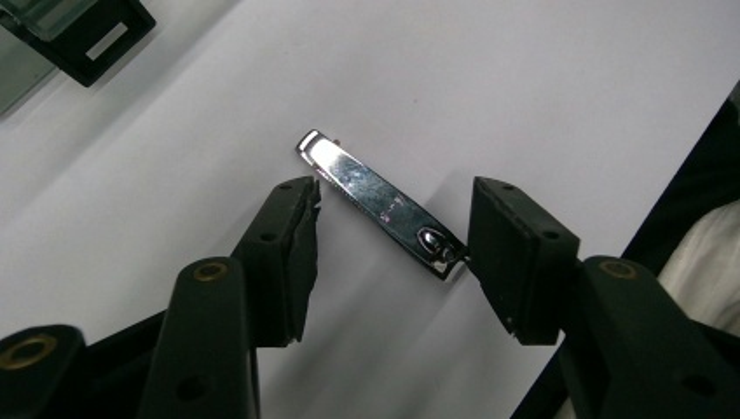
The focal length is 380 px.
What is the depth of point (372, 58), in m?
0.119
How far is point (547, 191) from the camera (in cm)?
11.9
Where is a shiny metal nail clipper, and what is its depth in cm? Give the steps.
Position in the image: (376, 201)
Edge pixels: (307, 135), (454, 264)
Span in pixels = sqrt((454 - 307)**2 + (264 - 135)**2) = 196 px
True span ~ 5.6 cm
Distance from the camera = focal length * true span / span in pixels = 380 * 5.6 / 196 = 10.9 cm
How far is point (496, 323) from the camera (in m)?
0.111
